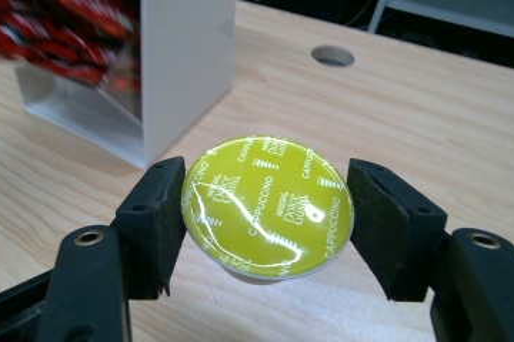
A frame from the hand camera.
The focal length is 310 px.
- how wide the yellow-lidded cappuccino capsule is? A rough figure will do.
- 0.05 m
